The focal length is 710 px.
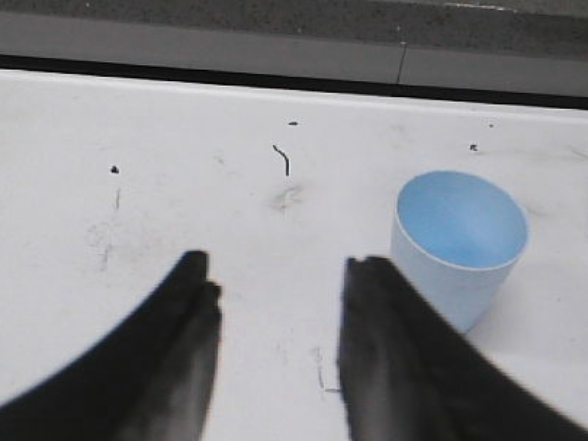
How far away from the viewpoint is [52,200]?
0.496 m

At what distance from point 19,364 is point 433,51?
382 mm

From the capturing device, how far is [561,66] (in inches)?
22.96

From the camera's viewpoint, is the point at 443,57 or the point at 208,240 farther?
the point at 443,57

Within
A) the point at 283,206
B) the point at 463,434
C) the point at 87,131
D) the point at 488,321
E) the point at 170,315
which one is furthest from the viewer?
the point at 87,131

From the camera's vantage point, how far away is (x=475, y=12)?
54.3cm

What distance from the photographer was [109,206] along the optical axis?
497 mm

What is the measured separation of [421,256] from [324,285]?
9.6 cm

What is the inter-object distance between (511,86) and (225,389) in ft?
1.183

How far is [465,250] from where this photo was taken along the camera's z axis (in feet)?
1.504

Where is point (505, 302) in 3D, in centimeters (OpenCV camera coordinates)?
(13.7, 5.2, 47.1)

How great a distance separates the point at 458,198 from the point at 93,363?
0.376 m

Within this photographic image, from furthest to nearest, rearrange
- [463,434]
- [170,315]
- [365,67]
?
[365,67] → [170,315] → [463,434]

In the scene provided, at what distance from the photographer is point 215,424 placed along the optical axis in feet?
1.308

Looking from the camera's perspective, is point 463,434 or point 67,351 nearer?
point 463,434

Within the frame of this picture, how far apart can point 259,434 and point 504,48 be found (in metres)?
0.361

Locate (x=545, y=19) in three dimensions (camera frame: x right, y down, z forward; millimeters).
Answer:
(197, -157, 547)

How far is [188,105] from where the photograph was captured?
57.9 centimetres

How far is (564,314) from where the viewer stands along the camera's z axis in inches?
18.40

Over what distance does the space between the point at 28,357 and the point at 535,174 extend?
1.254 ft

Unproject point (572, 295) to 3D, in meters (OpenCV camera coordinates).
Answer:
(0.183, 0.048, 0.479)

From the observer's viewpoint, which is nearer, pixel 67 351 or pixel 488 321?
pixel 67 351

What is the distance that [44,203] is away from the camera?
1.620 ft
